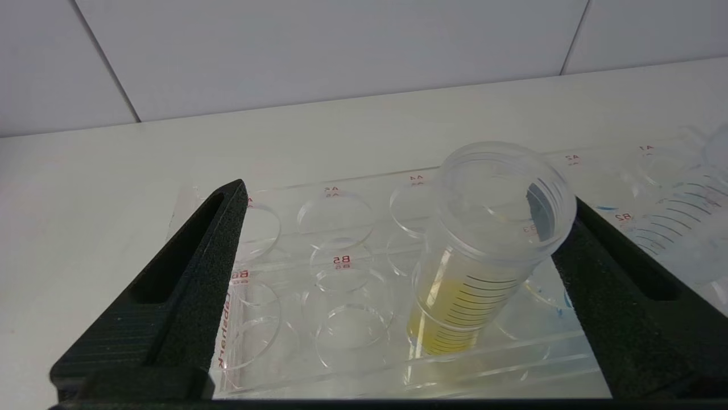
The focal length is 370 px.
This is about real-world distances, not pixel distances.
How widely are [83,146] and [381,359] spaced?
0.299 meters

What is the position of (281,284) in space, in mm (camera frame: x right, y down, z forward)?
(-45, 47, 209)

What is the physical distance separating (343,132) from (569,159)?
0.177 meters

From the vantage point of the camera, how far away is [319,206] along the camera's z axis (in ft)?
0.823

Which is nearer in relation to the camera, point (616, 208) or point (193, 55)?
point (616, 208)

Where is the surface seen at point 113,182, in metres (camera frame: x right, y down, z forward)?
(-0.186, -0.015, 0.274)

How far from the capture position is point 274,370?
0.580 feet

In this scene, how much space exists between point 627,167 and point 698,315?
0.246m

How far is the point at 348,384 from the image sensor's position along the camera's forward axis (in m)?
0.170

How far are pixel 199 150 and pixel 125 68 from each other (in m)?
0.086

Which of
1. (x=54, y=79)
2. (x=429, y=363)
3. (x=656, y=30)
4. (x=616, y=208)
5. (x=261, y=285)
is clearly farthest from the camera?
(x=656, y=30)

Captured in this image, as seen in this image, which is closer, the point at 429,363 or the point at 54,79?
the point at 429,363

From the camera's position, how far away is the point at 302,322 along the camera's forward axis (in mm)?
193

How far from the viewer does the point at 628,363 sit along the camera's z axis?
0.243 ft

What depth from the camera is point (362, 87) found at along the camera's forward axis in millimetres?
336

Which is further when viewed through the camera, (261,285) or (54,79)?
(54,79)

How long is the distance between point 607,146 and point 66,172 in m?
0.423

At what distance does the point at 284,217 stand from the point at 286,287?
0.178 ft

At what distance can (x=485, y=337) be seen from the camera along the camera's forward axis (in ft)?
0.598

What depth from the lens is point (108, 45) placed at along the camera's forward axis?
276 mm

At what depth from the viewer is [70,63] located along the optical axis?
0.922ft

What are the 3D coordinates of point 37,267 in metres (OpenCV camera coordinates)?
(-0.199, 0.040, 0.223)

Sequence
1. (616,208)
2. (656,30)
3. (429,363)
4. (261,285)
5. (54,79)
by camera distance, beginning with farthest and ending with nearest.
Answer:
(656,30) > (54,79) > (616,208) > (261,285) > (429,363)
